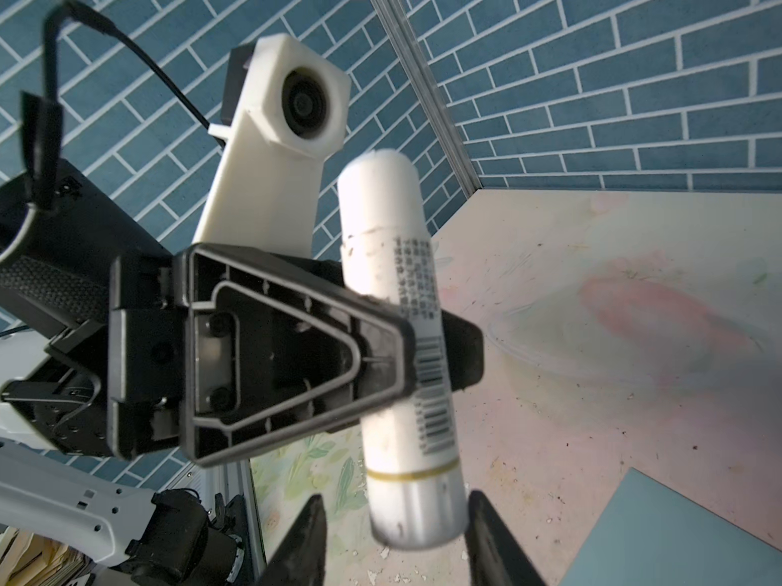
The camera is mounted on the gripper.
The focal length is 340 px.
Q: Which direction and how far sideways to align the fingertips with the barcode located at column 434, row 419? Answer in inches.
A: 0.5 in right.
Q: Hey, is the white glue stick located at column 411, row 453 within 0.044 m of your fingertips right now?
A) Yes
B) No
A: A)
